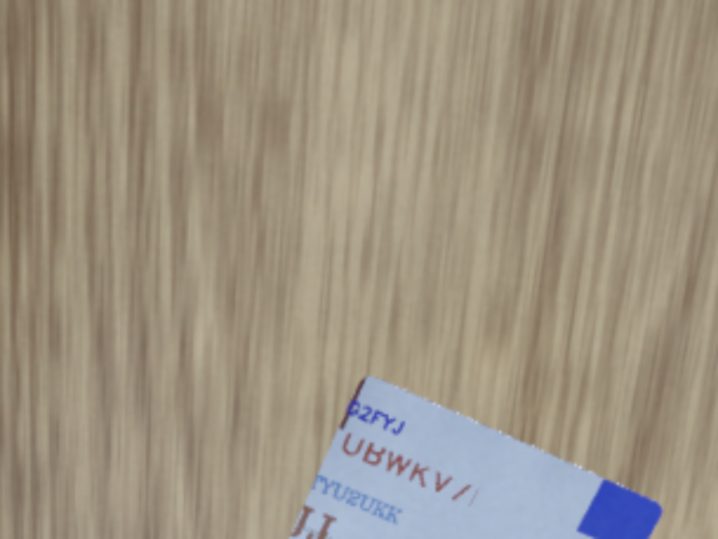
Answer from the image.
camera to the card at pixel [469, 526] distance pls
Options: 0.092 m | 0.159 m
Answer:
0.159 m
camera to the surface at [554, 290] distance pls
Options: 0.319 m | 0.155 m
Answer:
0.155 m
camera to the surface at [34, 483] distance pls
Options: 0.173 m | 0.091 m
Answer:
0.173 m
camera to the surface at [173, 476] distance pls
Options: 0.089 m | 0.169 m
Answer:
0.169 m
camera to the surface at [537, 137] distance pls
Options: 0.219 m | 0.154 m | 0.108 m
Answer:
0.154 m
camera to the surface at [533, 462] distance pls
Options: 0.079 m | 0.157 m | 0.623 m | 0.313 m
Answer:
0.157 m
